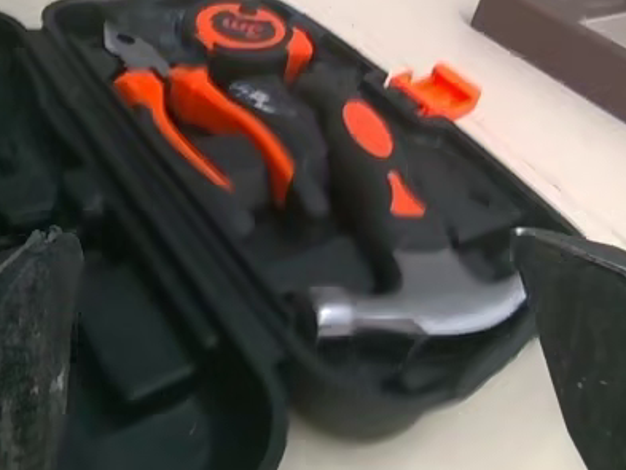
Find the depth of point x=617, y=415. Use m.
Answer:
0.08
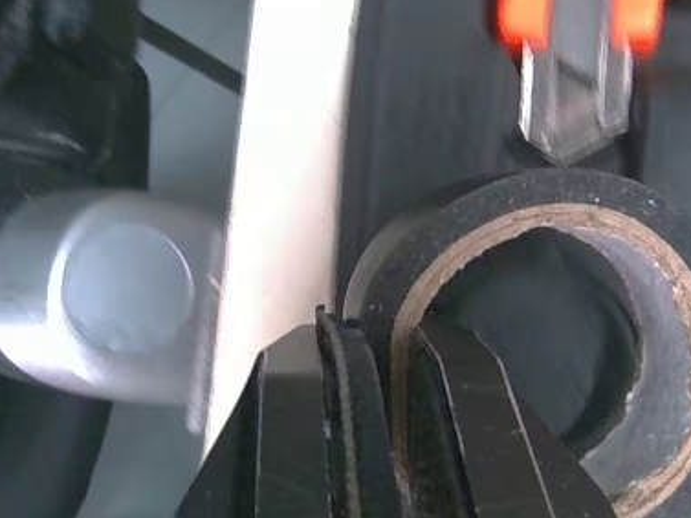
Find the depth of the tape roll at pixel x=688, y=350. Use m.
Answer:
0.10
